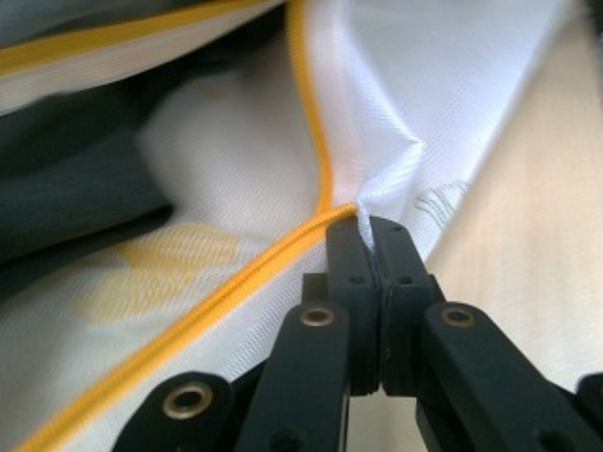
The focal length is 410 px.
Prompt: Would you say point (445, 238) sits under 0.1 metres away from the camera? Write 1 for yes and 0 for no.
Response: 0

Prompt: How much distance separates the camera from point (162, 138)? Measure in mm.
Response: 179 millimetres

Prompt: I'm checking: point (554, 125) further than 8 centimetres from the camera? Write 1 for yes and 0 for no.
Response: 1

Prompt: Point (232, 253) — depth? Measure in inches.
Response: 5.8 inches

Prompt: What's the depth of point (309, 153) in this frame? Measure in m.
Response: 0.170 metres

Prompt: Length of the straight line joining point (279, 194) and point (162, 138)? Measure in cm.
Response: 5.8 centimetres

